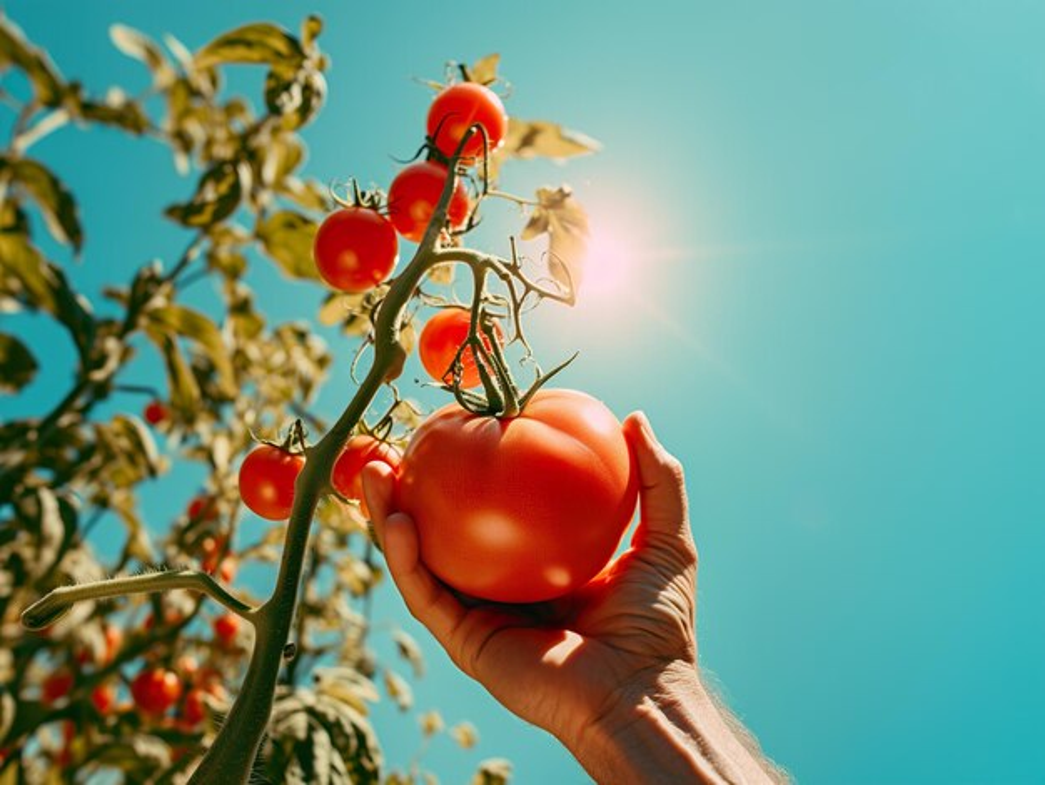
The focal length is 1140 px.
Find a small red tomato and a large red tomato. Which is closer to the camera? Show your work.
Small red tomato: pixel (354, 249), depth ≈ 47.7 cm
Large red tomato: pixel (519, 496), depth ≈ 41.4 cm
Compare the depths: 41.4 < 47.7
Closer: large red tomato
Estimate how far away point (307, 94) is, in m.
0.579
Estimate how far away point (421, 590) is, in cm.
43.9
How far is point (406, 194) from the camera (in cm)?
47.5
